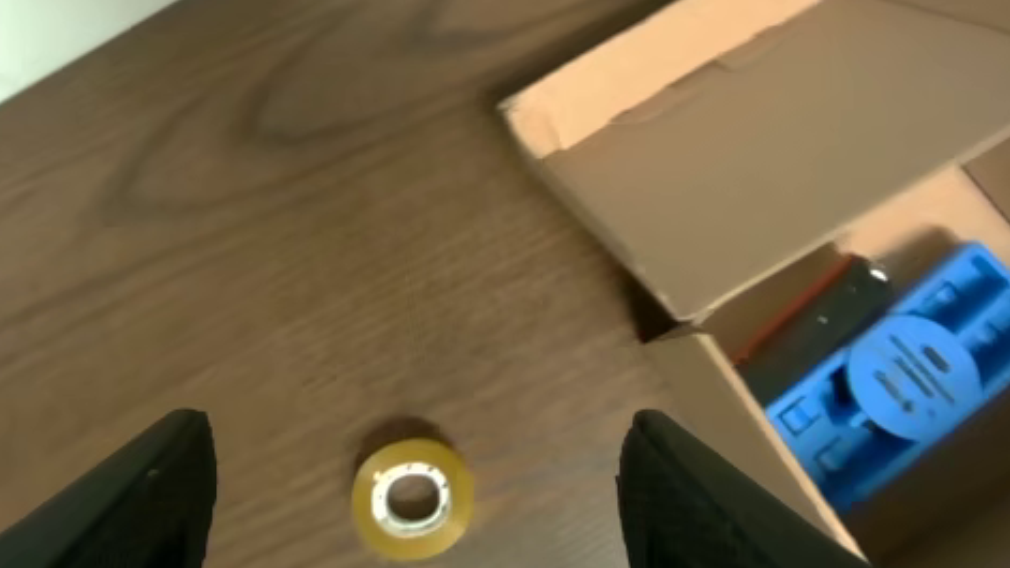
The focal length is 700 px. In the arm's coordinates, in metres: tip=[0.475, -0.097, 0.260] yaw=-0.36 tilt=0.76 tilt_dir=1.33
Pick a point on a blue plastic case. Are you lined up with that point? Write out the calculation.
Blue plastic case: at (893, 391)
Where the gripper would land if lowered straight down: (466, 424)
Error right in the picture ≈ 0.189 m
Error up in the picture ≈ 0.017 m
Picture right, in the arm's axes = (cos(yaw), sin(yaw)) = (cos(-0.36), sin(-0.36)) = (0.936, -0.352)
Picture up, in the arm's axes = (-sin(yaw), cos(yaw)) = (0.352, 0.936)
Move = error right × picture right + error up × picture up = 0.189 × (0.936, -0.352) + 0.017 × (0.352, 0.936) = (0.183, -0.051) m
Target = tip + move = (0.475, -0.097) + (0.183, -0.051) = (0.658, -0.148) m
Distance to move = √(0.183² + (-0.051)²) = 0.190 m
Lined up (within 0.02 m)? 0.190 ≥ 0.02, so no
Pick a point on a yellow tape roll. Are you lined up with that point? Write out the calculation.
Yellow tape roll: at (412, 536)
Where the gripper would land if lowered straight down: (466, 424)
Error right in the picture ≈ -0.025 m
Error up in the picture ≈ -0.050 m
Picture right, in the arm's axes = (cos(yaw), sin(yaw)) = (cos(-0.36), sin(-0.36)) = (0.936, -0.352)
Picture up, in the arm's axes = (-sin(yaw), cos(yaw)) = (0.352, 0.936)
Move = error right × picture right + error up × picture up = -0.025 × (0.936, -0.352) + (-0.050) × (0.352, 0.936) = (-0.041, -0.038) m
Target = tip + move = (0.475, -0.097) + (-0.041, -0.038) = (0.434, -0.135) m
Distance to move = √((-0.041)² + (-0.038)²) = 0.056 m
Lined up (within 0.02 m)? 0.056 ≥ 0.02, so no
